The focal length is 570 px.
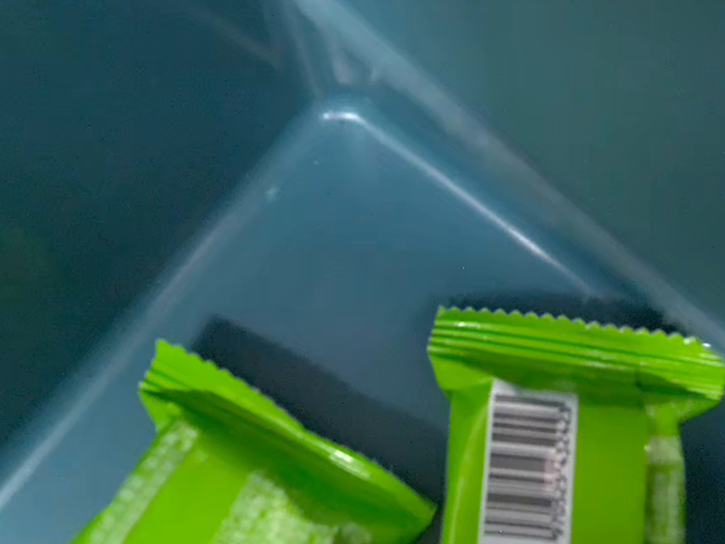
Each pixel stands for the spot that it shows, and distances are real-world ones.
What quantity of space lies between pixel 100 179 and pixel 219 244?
0.077 feet

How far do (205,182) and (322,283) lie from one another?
0.084 ft

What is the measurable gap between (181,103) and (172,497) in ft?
0.182

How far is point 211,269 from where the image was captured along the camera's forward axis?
0.117 m

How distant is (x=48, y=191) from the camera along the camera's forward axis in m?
0.095

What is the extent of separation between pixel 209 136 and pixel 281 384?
1.62 inches

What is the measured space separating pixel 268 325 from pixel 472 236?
0.040 meters

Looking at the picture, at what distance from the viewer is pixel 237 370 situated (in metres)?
0.109

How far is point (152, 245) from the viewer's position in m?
0.111

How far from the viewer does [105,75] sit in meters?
0.092

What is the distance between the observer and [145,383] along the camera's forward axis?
9.7cm

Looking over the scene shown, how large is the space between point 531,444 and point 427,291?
37 millimetres

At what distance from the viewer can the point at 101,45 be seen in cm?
9.0

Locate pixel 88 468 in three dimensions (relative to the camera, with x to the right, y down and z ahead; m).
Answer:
(-0.043, 0.031, 0.110)

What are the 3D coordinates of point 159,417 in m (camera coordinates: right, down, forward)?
(-0.029, 0.021, 0.098)

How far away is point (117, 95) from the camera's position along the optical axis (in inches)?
3.73

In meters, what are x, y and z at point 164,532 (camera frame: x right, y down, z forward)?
(-0.025, 0.034, 0.087)

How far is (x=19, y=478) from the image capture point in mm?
111
